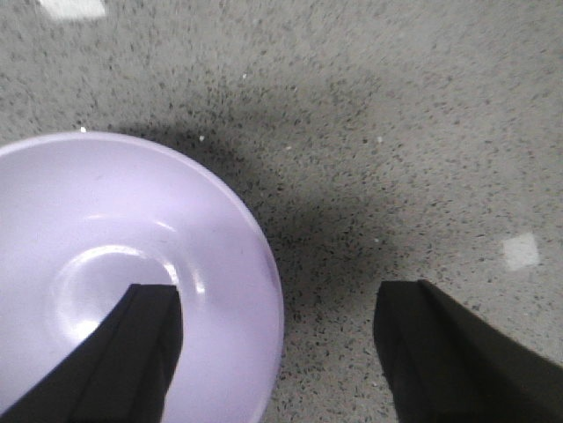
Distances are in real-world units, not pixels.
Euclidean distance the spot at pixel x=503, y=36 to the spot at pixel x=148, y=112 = 0.215 m
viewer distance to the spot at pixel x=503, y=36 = 0.267 m
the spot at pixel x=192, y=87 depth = 0.219 m
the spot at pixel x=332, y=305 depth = 0.225 m
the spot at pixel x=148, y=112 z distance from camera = 0.212 m
